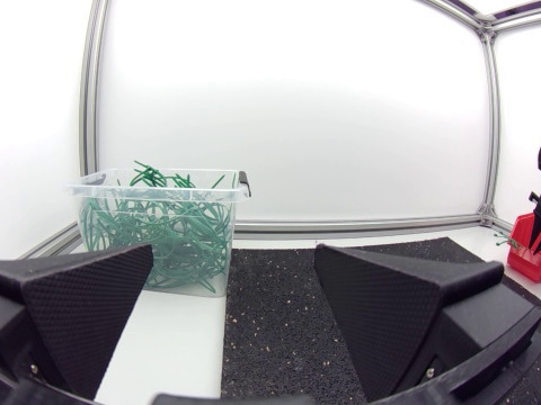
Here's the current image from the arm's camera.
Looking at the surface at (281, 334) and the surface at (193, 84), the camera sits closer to the surface at (281, 334).
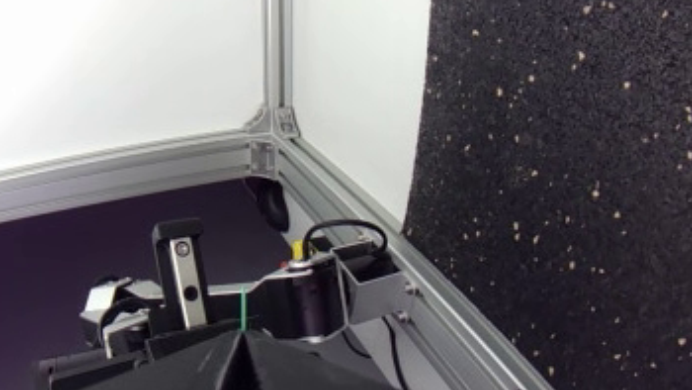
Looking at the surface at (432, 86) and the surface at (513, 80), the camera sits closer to the surface at (513, 80).
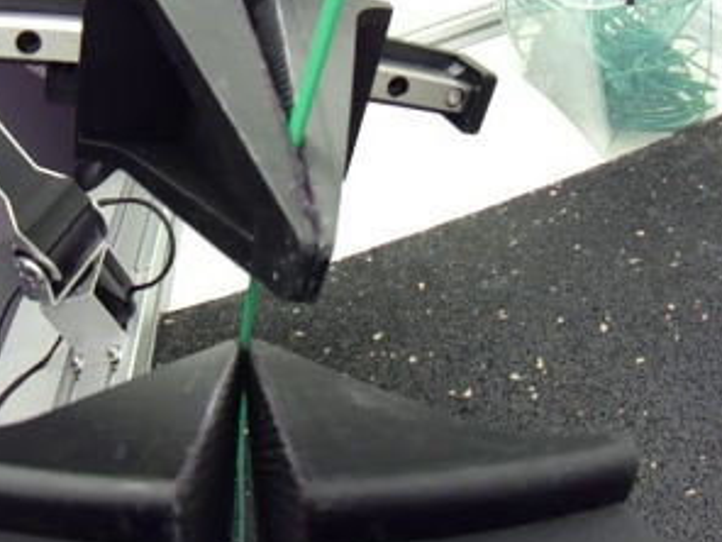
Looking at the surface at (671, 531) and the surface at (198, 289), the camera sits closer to the surface at (671, 531).
